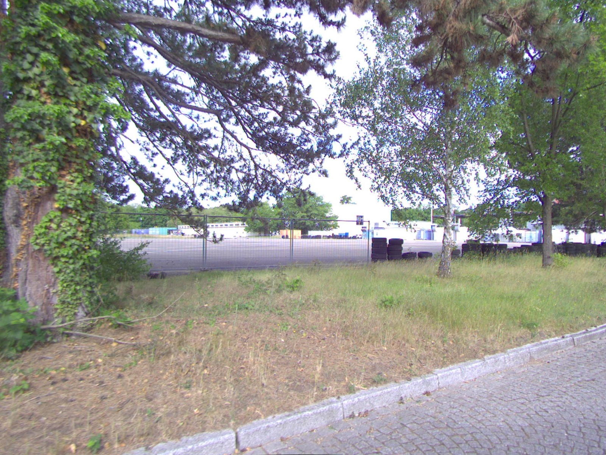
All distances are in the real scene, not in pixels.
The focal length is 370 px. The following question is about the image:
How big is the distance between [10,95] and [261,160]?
7277 mm

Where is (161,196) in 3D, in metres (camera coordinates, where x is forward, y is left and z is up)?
(11.37, 4.29, 0.90)

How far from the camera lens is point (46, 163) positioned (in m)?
3.66

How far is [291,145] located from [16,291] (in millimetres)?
7823

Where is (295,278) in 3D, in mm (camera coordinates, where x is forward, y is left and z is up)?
(7922, 147, -1035)

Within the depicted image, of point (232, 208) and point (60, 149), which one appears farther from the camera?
point (232, 208)

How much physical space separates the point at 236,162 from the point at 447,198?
20.7 feet

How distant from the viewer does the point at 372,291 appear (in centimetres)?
681

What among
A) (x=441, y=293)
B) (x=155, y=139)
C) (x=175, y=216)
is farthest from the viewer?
(x=175, y=216)

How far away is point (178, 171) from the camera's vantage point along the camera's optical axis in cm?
1053

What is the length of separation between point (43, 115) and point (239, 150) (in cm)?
667

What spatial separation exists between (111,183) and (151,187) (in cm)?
173

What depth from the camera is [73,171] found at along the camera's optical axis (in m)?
3.95

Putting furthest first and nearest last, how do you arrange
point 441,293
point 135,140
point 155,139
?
point 155,139
point 135,140
point 441,293

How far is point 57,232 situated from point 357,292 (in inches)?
194

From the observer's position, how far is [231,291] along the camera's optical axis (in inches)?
275

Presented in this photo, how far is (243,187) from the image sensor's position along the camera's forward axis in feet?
35.3

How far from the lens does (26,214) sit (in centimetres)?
378

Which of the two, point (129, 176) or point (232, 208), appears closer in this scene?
point (129, 176)

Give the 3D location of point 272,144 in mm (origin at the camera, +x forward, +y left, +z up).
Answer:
(12061, 981, 2568)

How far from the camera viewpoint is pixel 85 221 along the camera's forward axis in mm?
4106

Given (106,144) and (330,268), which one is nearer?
(330,268)

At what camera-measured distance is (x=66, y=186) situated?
3823 mm
